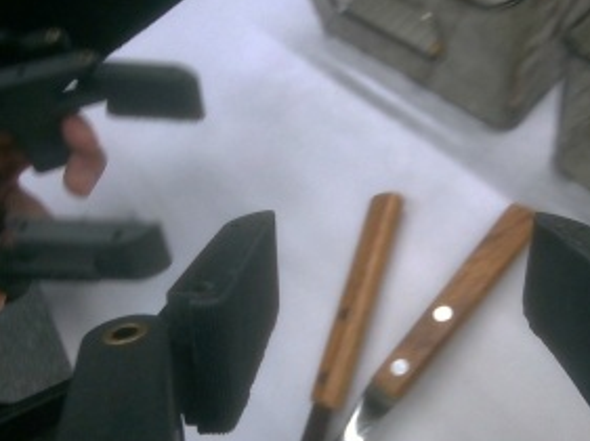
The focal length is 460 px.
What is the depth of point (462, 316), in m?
0.178
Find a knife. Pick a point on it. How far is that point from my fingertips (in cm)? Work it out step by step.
Where the fingertips would meet: pixel (396, 239), depth ≈ 11.2 cm
Knife: pixel (479, 271), depth ≈ 18.5 cm
Forward = object depth − fingertip depth = 18.5 − 11.2 = 7.3 cm
Right of the fingertips ≈ 3.9 cm
Down from the fingertips ≈ 1.8 cm
Straight-line distance = √(forward² + right² + down²) = √(7.3² + 3.9² + 1.8²) = 8.5 cm
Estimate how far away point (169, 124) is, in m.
0.297
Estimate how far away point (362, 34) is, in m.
0.258
